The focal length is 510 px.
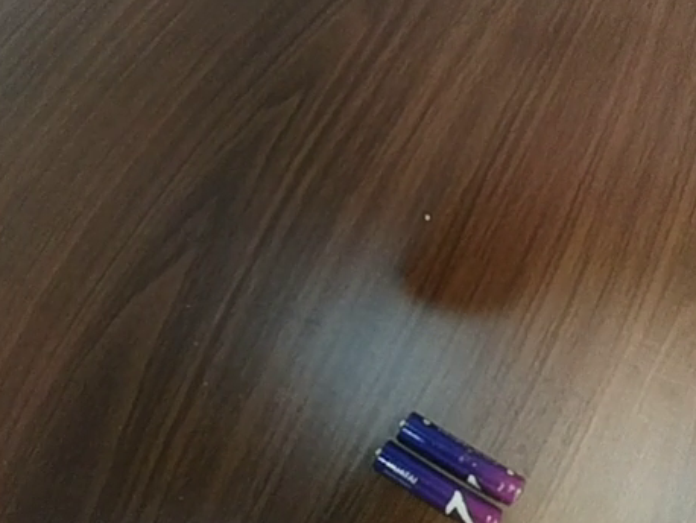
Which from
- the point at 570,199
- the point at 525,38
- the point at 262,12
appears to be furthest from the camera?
the point at 262,12

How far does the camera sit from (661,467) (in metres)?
0.139

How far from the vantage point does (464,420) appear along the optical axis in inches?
6.16

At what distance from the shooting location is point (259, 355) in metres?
0.174

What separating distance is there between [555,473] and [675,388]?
54mm

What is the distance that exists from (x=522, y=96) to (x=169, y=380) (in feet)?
0.590

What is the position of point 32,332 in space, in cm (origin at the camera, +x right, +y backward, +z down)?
(-13.6, -19.1, 2.8)

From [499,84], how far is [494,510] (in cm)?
16.7

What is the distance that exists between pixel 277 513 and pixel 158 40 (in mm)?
232

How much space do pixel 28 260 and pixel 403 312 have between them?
0.170 metres

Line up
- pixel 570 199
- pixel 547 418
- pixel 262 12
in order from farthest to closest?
pixel 262 12
pixel 570 199
pixel 547 418

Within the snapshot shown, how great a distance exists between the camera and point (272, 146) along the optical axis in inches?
8.09

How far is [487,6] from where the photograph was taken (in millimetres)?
223

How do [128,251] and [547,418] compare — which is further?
[128,251]

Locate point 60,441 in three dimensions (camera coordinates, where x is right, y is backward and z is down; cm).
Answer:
(-11.5, -17.2, 6.8)

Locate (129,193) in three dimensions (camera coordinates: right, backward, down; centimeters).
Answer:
(-9.5, -20.8, -3.0)

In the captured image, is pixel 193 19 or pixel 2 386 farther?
pixel 193 19

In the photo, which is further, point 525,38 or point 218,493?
point 525,38

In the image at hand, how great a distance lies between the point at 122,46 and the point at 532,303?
24.4 centimetres

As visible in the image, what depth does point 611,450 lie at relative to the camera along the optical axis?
145 mm

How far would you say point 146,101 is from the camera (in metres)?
0.227

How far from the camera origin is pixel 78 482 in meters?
0.165

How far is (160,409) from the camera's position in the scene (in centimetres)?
17.1
